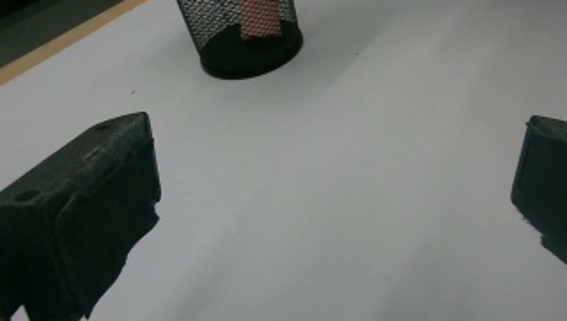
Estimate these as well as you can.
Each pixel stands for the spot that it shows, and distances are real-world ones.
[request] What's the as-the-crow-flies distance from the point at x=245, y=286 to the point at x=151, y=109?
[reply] 16.6 cm
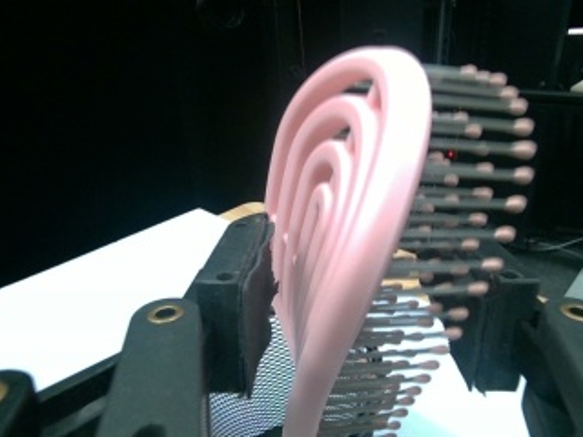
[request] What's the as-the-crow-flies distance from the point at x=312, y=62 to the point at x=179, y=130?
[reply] 50.5 cm
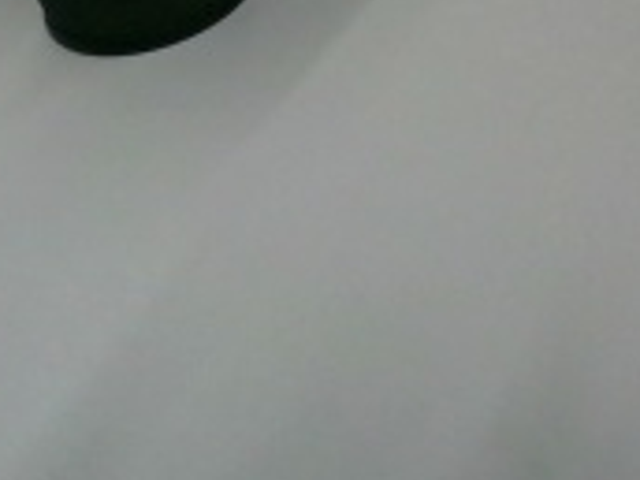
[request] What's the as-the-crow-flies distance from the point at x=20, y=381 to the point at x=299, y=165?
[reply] 9.1 cm
